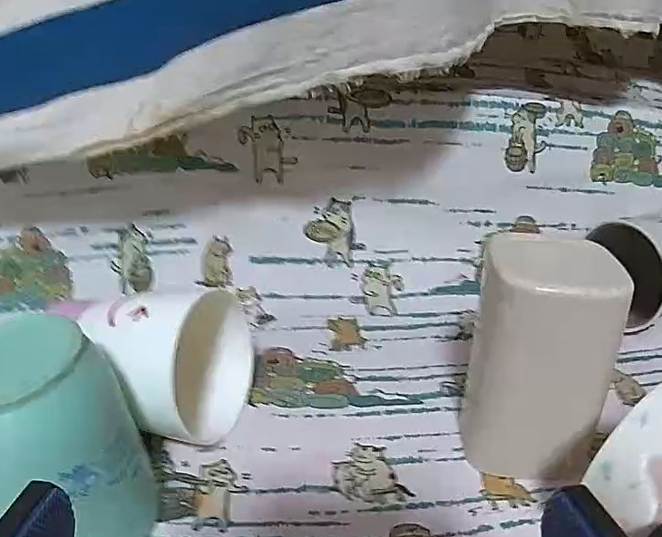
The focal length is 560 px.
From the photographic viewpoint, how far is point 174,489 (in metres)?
0.244

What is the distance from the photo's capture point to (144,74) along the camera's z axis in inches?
12.15

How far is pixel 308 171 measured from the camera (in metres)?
0.409

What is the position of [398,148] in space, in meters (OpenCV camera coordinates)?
(0.050, -0.090, 0.406)

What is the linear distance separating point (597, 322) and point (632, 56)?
476 millimetres

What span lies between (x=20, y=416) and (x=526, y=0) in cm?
38.8

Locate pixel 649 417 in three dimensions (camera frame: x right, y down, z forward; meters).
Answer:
(0.112, 0.049, 0.166)

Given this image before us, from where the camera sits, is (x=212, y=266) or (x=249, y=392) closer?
(x=249, y=392)

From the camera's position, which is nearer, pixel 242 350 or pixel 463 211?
pixel 242 350

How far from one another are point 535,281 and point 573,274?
2.1 cm

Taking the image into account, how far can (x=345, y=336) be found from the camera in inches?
14.63

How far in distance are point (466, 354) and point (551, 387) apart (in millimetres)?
125

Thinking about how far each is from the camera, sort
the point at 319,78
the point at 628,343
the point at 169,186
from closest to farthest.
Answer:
the point at 319,78 → the point at 628,343 → the point at 169,186

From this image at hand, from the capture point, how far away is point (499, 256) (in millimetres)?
236

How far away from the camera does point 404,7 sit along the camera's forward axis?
27.7 cm

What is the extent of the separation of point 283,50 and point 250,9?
0.029 meters

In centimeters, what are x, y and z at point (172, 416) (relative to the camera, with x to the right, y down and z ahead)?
(-7.1, 6.6, 23.6)

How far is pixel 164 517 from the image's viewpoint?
0.745 ft

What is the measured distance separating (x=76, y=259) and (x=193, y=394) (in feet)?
0.596

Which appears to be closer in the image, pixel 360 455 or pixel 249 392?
pixel 360 455

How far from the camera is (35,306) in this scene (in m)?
0.403

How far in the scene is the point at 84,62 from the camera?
31.0cm

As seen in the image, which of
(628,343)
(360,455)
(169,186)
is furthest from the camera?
(169,186)
